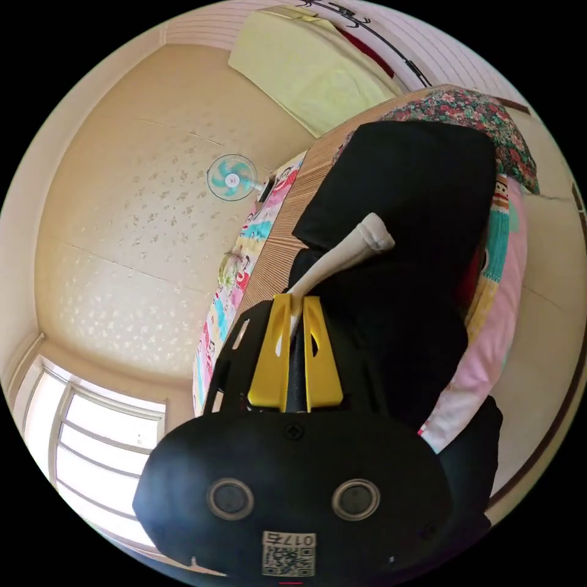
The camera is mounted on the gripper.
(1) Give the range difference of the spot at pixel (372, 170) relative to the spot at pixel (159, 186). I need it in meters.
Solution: About -0.79 meters.
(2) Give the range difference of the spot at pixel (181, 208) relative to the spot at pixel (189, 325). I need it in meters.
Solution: About -0.40 meters.
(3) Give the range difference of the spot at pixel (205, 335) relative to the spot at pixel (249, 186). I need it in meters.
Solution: About 0.34 meters.
